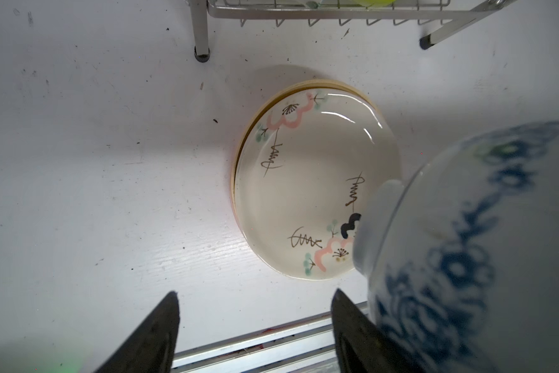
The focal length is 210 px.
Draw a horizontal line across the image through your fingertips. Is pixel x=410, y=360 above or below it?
below
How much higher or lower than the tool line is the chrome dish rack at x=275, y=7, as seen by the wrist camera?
up by 0.124 m
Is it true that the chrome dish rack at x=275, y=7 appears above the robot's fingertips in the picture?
yes
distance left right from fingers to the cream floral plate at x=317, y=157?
right by 0.076 m
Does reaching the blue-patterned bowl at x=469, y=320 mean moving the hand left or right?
right
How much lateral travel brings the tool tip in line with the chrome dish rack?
right by 0.019 m
